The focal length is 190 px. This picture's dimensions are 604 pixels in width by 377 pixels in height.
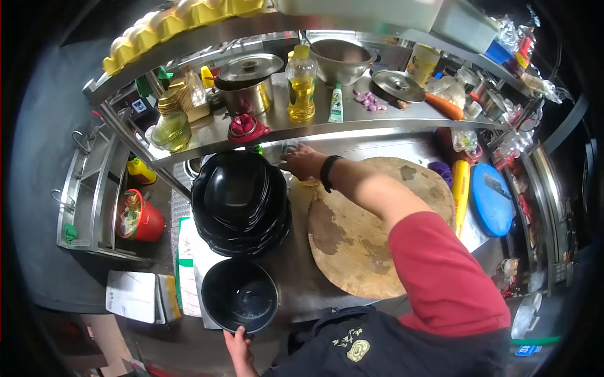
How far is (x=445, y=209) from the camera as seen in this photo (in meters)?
0.51

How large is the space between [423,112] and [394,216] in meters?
0.47

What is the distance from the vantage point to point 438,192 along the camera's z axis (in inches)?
21.48

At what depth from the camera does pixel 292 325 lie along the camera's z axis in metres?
0.53

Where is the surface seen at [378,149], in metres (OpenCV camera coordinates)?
(0.327, -0.178, 0.813)

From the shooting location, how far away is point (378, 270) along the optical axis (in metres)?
0.44

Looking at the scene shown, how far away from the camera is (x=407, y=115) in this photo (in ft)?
1.70

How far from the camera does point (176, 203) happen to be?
1.56 m

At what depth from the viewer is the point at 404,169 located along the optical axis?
0.58 m

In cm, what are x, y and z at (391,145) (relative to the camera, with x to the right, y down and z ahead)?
(41.3, -20.9, 84.0)

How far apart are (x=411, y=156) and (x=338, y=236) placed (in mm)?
599

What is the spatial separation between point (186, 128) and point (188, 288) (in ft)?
3.60

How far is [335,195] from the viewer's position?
0.54m

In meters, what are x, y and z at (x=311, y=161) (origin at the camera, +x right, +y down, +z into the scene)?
(0.015, -0.067, 0.458)

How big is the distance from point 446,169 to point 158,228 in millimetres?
2073

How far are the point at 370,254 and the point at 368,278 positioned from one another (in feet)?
0.21

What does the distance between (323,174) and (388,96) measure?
0.35 m

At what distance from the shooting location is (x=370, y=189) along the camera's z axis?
0.985 ft

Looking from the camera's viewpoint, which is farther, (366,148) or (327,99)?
(366,148)
